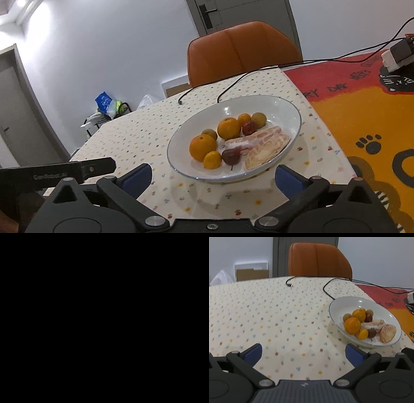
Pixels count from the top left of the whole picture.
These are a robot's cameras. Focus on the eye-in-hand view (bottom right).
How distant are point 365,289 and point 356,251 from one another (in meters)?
0.982

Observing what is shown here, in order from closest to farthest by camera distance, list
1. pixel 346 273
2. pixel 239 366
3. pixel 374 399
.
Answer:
pixel 374 399 → pixel 239 366 → pixel 346 273

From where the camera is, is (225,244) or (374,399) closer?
(374,399)

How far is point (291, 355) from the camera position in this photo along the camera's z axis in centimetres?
24.7

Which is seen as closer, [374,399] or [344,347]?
[374,399]

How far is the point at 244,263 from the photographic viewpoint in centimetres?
144.6

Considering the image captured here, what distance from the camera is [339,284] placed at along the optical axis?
1.888 feet

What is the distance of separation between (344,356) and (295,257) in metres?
0.547

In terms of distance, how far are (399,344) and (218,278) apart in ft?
5.816

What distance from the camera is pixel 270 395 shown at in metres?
0.049

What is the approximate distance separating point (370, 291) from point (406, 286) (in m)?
0.486

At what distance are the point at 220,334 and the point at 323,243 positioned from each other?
69.22 inches

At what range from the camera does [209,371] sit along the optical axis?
2.17 inches

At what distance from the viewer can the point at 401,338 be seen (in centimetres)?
31.7

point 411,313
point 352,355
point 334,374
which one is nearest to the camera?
point 352,355

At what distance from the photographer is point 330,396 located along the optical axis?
0.168 feet

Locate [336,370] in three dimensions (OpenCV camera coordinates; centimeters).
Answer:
(4.7, 9.4, 22.9)

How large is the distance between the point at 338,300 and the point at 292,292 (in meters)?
0.176

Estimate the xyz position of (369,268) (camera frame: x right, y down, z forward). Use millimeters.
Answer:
(588, -509, 1152)

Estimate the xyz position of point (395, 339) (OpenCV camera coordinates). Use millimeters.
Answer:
(201, 49, 263)

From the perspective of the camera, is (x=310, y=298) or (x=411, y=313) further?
(x=411, y=313)

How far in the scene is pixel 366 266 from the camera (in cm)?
119.6

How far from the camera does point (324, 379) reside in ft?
0.690
